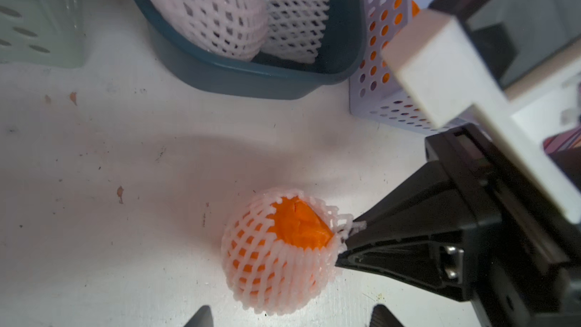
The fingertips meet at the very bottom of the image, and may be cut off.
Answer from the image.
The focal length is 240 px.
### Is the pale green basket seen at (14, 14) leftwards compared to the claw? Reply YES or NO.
YES

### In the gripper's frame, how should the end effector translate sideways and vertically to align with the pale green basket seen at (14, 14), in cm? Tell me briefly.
Shift 12.1 centimeters left and 10.3 centimeters up.

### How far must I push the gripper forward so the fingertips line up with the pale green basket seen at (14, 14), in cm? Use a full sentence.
The forward distance from the fingertips along the approach axis to the pale green basket seen at (14, 14) is 6.2 centimeters.

